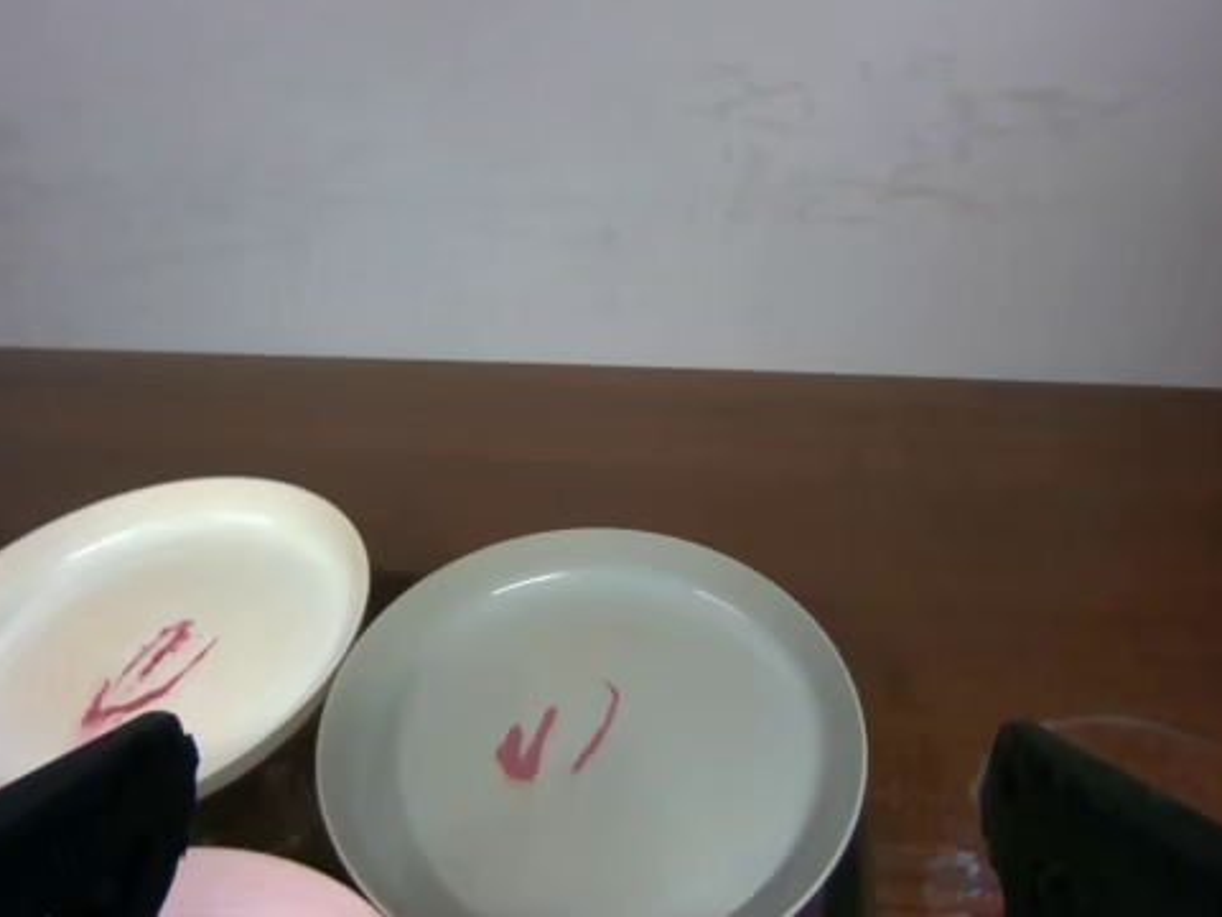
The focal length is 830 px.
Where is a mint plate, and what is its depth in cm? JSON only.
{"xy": [591, 729], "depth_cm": 30.8}
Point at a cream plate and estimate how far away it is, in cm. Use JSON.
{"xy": [120, 666], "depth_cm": 34.4}
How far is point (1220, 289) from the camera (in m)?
0.559
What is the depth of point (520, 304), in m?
0.630
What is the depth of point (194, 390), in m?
0.613
